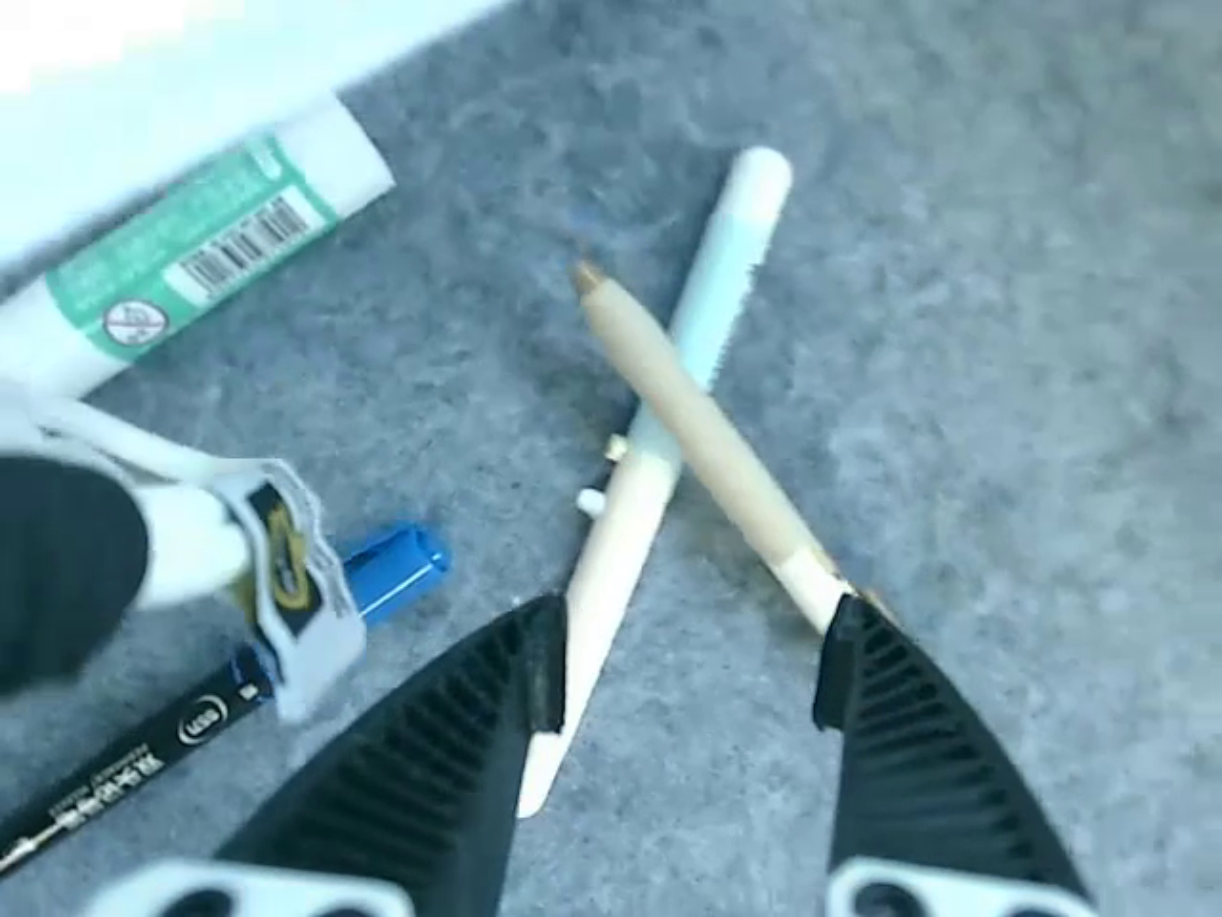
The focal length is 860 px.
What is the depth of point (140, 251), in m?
0.154
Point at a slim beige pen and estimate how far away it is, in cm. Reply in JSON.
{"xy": [755, 495], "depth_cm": 16.9}
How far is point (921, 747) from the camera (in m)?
0.095
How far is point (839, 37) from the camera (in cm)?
17.6
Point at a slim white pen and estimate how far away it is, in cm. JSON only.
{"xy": [711, 306], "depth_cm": 17.2}
